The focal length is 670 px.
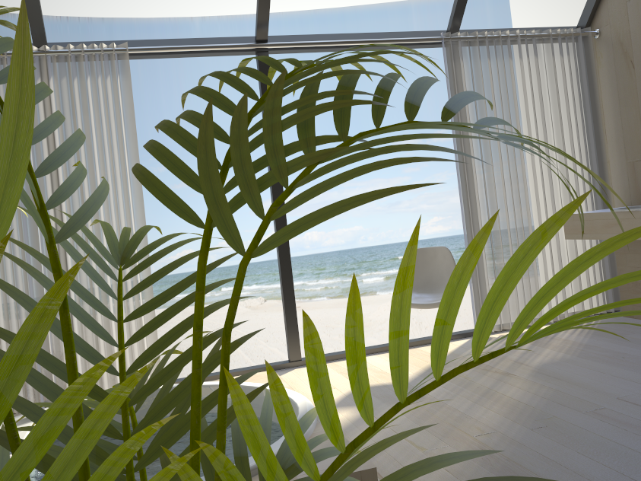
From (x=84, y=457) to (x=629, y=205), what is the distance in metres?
4.97

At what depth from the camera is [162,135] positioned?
46.4 feet

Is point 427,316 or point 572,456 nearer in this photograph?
point 572,456

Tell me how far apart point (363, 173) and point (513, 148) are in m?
4.37

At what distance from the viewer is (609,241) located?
45 cm

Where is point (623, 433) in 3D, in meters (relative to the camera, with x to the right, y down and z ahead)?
(1.15, 0.73, 2.60)

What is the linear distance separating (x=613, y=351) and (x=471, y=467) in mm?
1816

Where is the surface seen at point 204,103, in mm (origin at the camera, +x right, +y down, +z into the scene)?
(-2494, -2945, 14382)

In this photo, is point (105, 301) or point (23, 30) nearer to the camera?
point (23, 30)

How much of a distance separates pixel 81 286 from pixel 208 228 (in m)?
0.20

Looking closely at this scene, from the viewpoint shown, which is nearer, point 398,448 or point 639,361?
point 398,448

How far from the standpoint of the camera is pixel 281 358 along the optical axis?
14.8 m

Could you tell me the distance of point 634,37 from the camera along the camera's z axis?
4519 mm

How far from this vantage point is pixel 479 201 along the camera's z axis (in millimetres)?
4645

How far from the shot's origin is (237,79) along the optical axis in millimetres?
757

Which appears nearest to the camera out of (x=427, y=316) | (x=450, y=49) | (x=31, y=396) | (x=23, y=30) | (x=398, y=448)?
(x=23, y=30)

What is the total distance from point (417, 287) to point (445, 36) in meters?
1.72

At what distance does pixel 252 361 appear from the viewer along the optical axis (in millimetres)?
14663

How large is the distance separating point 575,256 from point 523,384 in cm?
173

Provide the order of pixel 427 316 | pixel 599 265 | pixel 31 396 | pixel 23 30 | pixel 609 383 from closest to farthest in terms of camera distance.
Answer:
1. pixel 23 30
2. pixel 609 383
3. pixel 31 396
4. pixel 599 265
5. pixel 427 316

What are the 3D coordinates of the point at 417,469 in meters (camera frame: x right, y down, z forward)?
(0.07, 0.16, 0.48)

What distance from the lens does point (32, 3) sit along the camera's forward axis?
12.3 ft

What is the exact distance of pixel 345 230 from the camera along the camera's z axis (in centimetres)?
1488
